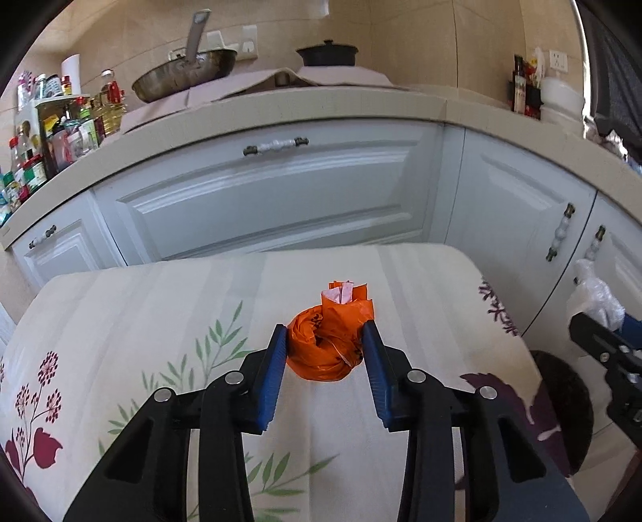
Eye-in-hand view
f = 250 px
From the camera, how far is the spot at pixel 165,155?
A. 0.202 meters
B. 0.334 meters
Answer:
B
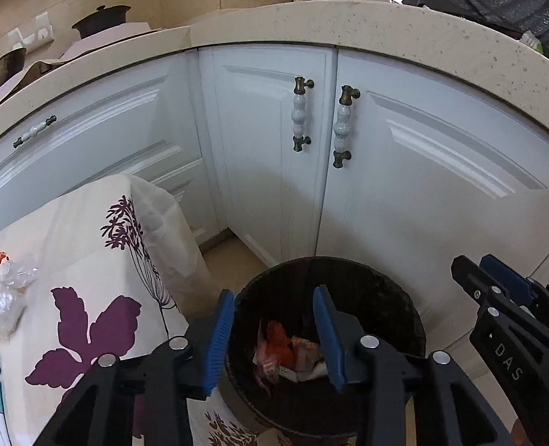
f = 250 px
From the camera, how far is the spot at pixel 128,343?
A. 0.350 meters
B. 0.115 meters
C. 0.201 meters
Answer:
B
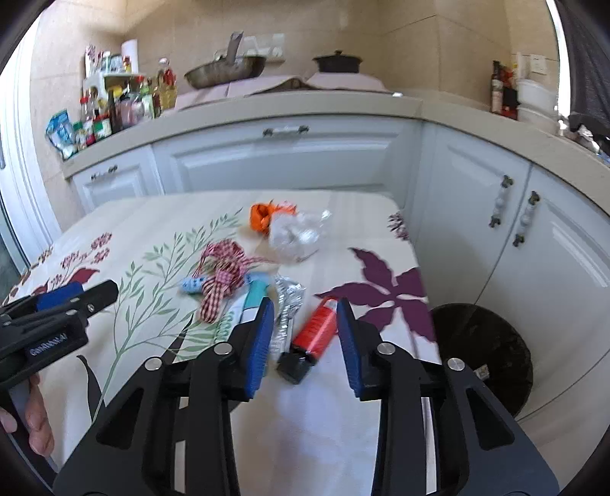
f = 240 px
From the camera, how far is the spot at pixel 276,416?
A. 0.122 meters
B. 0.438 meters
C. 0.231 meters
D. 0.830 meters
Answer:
A
